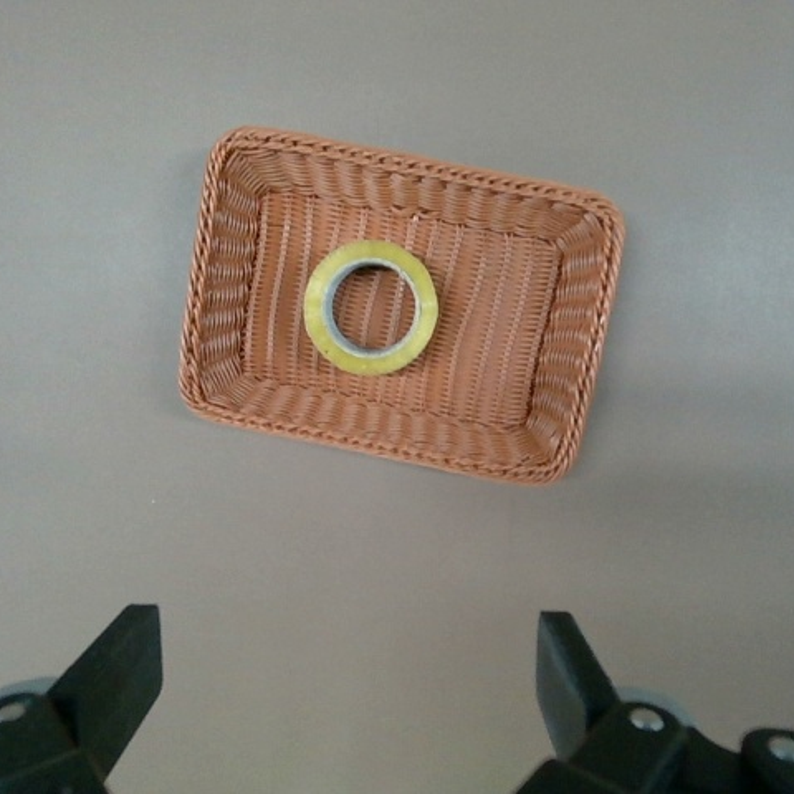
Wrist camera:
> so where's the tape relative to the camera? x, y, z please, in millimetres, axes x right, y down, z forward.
(-25, -126, 542)
